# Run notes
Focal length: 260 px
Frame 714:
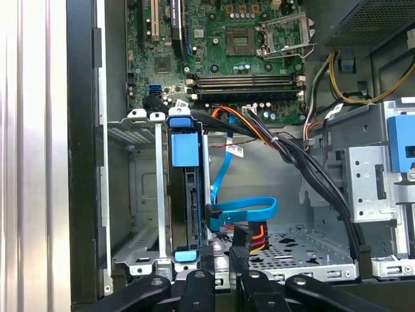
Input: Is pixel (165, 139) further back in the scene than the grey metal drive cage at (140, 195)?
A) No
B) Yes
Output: A
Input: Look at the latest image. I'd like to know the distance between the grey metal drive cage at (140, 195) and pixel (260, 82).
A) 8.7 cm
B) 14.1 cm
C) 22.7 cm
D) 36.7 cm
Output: C
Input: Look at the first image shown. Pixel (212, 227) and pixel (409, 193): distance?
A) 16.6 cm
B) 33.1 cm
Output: A
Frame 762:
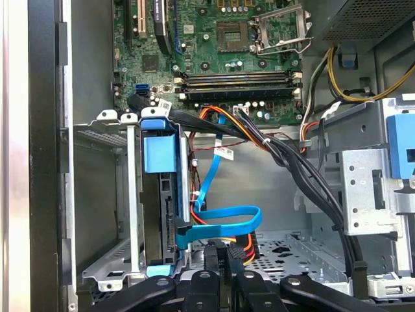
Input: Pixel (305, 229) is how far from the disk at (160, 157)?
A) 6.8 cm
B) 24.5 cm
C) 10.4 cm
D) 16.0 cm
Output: B
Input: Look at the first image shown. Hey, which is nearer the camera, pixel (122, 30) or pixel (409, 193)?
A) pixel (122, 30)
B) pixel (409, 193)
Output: B
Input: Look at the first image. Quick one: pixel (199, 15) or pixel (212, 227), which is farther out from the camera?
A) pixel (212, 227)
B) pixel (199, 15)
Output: B
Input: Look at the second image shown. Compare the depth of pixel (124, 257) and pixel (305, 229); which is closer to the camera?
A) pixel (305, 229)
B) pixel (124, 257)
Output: B
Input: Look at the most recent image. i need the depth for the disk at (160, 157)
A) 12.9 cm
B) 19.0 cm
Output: B
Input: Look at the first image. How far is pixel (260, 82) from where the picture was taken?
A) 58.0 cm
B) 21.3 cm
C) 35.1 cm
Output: C
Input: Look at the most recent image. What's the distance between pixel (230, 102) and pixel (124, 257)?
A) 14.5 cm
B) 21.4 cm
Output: B
